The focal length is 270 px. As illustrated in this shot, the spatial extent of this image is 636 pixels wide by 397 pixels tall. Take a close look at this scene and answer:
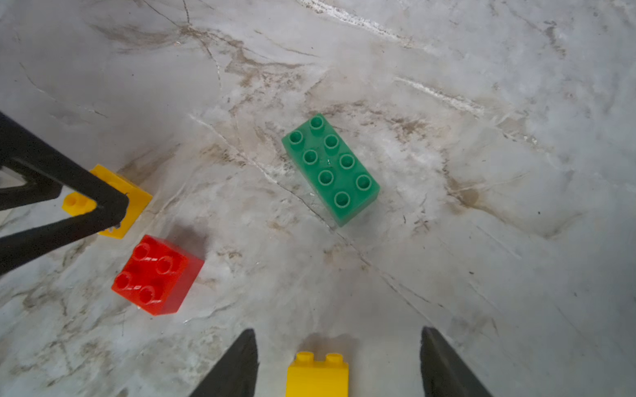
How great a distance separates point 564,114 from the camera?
18.2 cm

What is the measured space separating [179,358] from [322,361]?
3.24 inches

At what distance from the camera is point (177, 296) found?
0.552ft

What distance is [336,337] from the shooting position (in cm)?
16.1

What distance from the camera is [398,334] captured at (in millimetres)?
158

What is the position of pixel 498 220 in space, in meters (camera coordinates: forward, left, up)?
(0.168, -0.117, -0.013)

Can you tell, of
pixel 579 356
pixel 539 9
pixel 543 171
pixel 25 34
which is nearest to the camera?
pixel 579 356

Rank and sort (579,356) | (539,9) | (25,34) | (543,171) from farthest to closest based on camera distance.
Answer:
(25,34)
(539,9)
(543,171)
(579,356)

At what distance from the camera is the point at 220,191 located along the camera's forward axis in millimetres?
194

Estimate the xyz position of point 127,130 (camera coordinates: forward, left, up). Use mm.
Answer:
(215, 140, 48)

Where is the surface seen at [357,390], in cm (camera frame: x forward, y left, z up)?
(15.3, -2.3, -9.8)

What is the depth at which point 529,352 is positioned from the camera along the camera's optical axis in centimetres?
14.8

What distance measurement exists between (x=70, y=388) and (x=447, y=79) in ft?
0.992

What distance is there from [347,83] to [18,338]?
0.845ft

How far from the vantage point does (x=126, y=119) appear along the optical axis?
218 mm

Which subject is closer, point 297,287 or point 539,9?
point 297,287

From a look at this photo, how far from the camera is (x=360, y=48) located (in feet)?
0.708

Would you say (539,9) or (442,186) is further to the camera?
(539,9)

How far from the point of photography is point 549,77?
0.192 meters

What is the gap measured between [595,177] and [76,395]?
13.40 inches

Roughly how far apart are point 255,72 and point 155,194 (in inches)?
4.38

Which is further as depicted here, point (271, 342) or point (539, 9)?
point (539, 9)

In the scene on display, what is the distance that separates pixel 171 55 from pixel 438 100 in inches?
8.52
